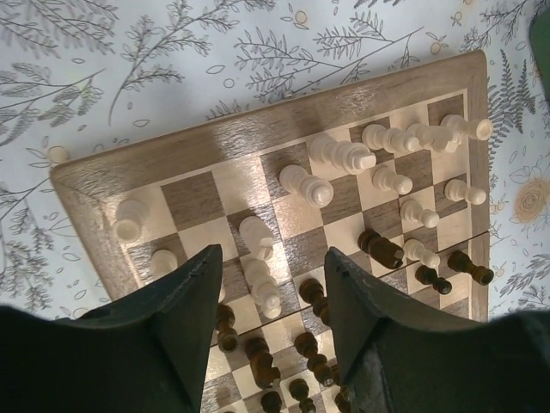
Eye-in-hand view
Prompt: Which object has the greater depth, the spot at pixel (491, 168) or the spot at pixel (265, 165)? Reply in plain English.
Response: I'd go with the spot at pixel (491, 168).

Prompt: How far is the spot at pixel (55, 95) from me, looking through this camera? Reply in plain English.
Response: I'd estimate 18.5 cm.

Prompt: Not the pixel distance, the real one: how far is the spot at pixel (165, 222) from the spot at pixel (265, 165)? Reply in plain English.
Response: That's roughly 6.9 cm.

Prompt: Can you tell if the spot at pixel (512, 162) is more than 10 cm away from the camera? Answer yes or no.
Response: Yes

Prompt: Depth estimate for the spot at pixel (52, 301), please. Reply in plain English.
Response: Approximately 21.8 cm.

Prompt: Depth of the spot at pixel (165, 222) from the viewer? Reply in plain English.
Response: It's 19.9 cm away.

Prompt: Give me the depth of the spot at pixel (162, 197). Reply in plain English.
Response: The camera is 19.5 cm from the spot at pixel (162, 197).

Prompt: Say how far the spot at pixel (512, 162) is from the spot at pixel (162, 197). Reply in plain English.
Response: It's about 30.3 cm.

